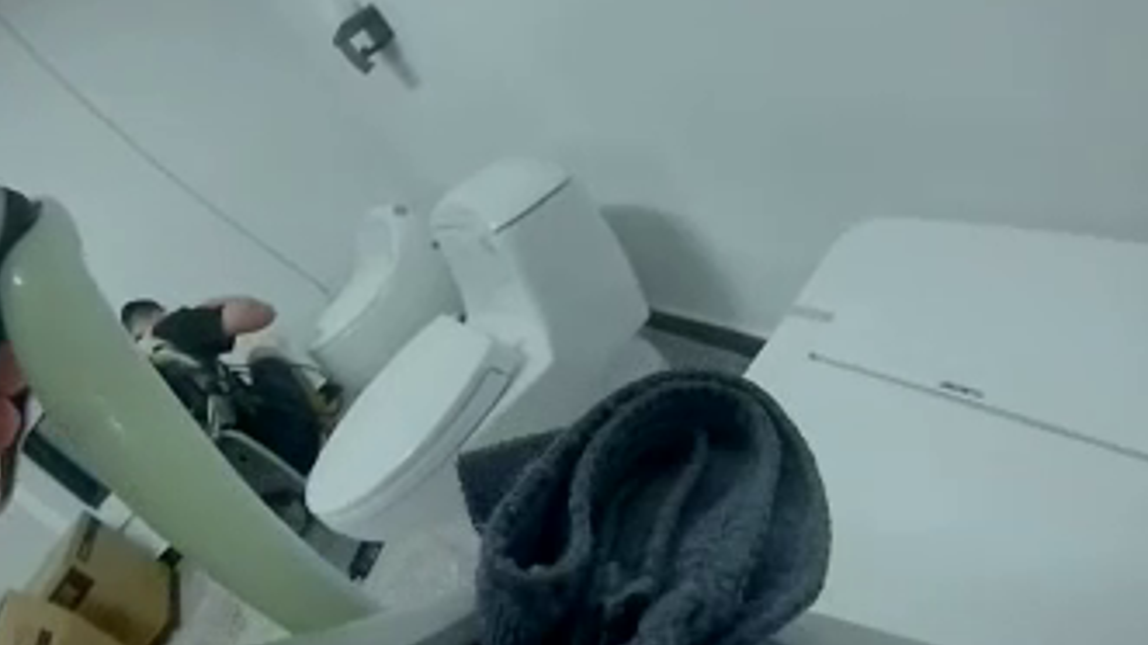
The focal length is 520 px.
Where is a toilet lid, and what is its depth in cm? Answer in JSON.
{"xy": [438, 390], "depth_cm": 86.7}
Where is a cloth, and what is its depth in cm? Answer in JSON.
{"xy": [653, 535], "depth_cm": 8.4}
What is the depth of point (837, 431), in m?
0.386
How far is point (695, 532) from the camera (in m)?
0.085
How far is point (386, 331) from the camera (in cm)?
171.4
